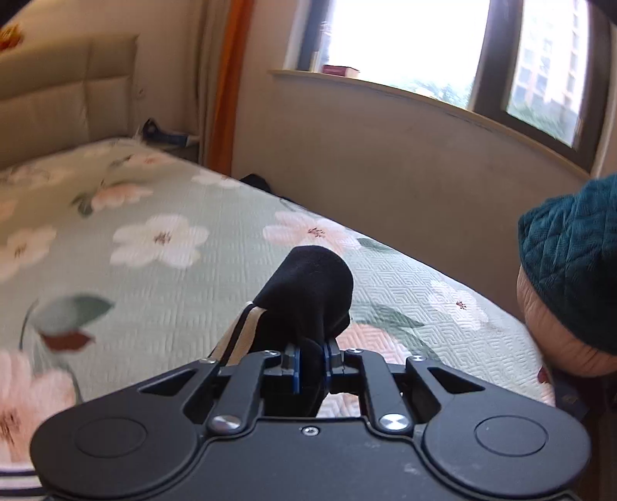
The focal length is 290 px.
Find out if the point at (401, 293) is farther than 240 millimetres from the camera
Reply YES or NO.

YES.

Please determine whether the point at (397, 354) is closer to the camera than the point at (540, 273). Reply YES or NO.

YES.

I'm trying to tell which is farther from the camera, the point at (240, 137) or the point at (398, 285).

The point at (240, 137).

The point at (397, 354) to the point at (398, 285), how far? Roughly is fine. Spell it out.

One hundred seventy-two millimetres.

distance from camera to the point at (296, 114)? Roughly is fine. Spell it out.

One thousand two hundred thirty-three millimetres.

